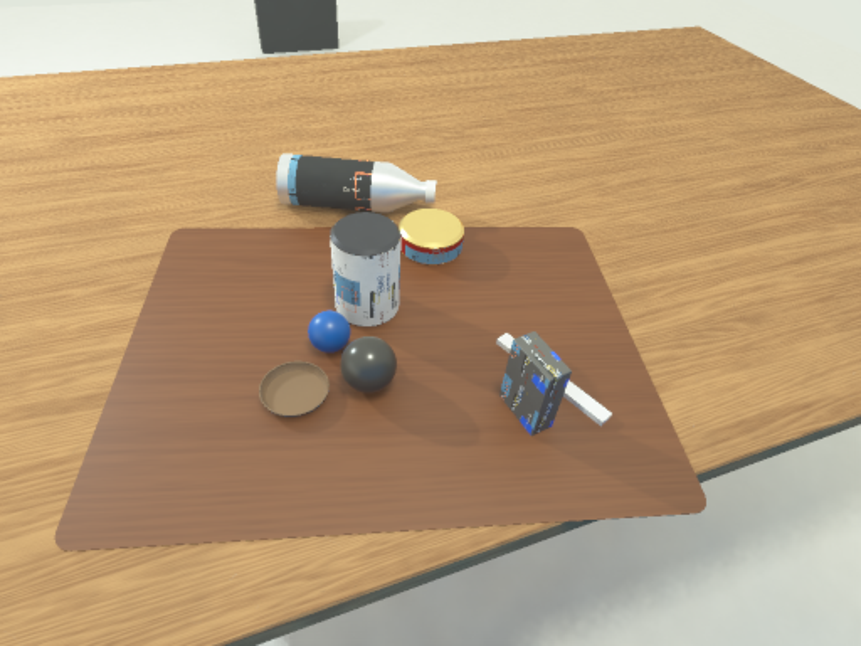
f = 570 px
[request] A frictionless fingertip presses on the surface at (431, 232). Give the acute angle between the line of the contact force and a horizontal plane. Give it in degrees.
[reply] 90°.
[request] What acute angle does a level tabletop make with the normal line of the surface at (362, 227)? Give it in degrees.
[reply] 90°.
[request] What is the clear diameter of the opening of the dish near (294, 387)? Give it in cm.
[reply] 7 centimeters.
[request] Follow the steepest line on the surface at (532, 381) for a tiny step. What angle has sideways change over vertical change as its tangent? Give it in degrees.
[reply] 0°.
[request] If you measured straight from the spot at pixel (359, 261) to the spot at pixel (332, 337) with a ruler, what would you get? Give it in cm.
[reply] 8 centimeters.
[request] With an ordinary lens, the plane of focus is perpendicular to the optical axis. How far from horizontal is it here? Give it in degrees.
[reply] 45°.
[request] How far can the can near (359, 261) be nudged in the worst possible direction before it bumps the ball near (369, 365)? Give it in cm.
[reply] 5 centimeters.
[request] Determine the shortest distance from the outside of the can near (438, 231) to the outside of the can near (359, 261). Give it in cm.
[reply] 6 centimeters.
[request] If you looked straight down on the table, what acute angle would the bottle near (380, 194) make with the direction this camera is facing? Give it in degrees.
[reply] 90°.
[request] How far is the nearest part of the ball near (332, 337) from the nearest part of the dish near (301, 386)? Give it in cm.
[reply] 2 centimeters.
